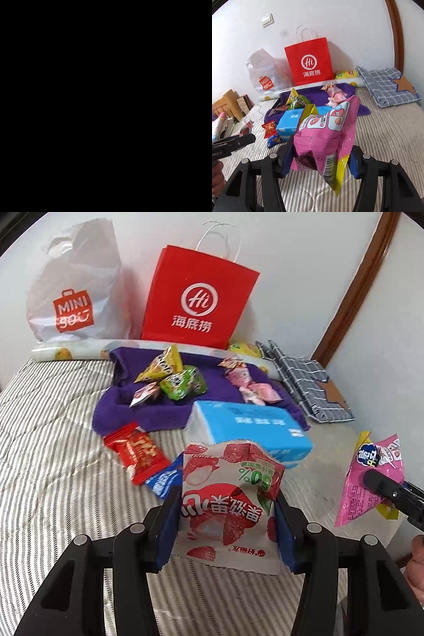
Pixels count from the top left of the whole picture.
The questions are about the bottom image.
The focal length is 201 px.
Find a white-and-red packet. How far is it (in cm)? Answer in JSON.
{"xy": [228, 499], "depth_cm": 9.2}
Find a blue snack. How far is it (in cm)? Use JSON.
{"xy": [163, 481], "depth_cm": 19.4}
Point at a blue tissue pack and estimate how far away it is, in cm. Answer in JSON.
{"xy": [251, 430], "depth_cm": 23.0}
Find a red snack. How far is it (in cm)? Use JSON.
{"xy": [135, 452], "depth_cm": 19.5}
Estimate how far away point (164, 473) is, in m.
0.203
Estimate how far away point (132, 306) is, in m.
0.411
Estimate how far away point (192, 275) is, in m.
0.328
